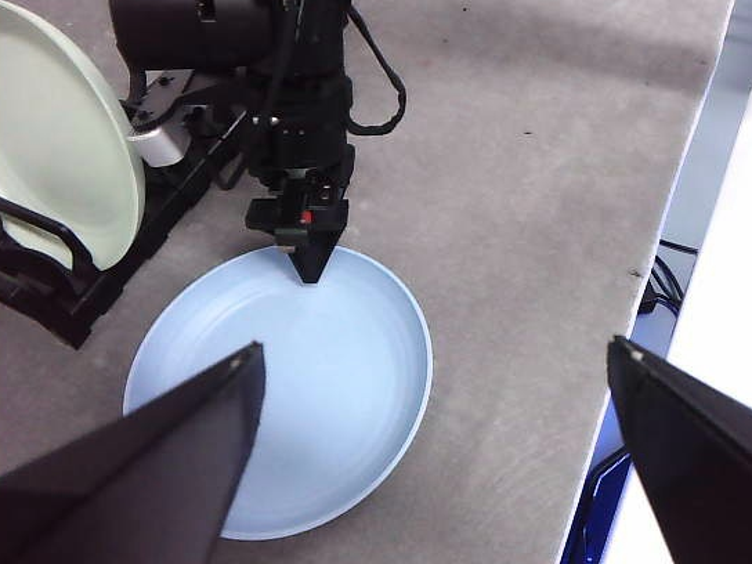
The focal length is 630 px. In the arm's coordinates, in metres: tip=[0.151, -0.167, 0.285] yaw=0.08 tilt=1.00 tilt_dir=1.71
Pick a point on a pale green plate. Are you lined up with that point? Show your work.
Pale green plate: pixel (47, 129)
Spot straight below the gripper: below the picture
Offset right in the picture ≈ -0.296 m
Offset up in the picture ≈ 0.276 m
Picture right, in the arm's axes = (cos(yaw), sin(yaw)) = (cos(0.08), sin(0.08)) = (0.997, 0.080)
Picture up, in the arm's axes = (-sin(yaw), cos(yaw)) = (-0.080, 0.997)
Move = offset right × picture right + offset up × picture up = -0.296 × (0.997, 0.080) + 0.276 × (-0.080, 0.997) = (-0.317, 0.251) m
Target = tip + move = (0.151, -0.167) + (-0.317, 0.251) = (-0.166, 0.084) m
Distance to move = √((-0.317)² + 0.251²) = 0.404 m
Lined up (within 0.02 m)? 0.404 ≥ 0.02, so no
